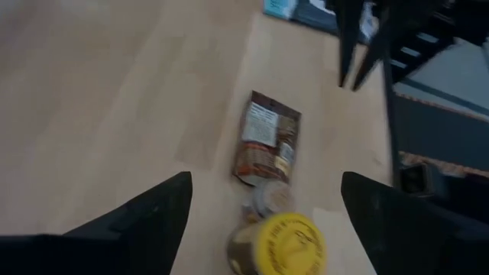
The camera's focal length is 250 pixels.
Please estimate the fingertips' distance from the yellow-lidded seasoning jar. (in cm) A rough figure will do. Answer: 7
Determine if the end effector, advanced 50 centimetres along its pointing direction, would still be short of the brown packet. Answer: Nope
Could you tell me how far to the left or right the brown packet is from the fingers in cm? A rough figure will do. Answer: right 2
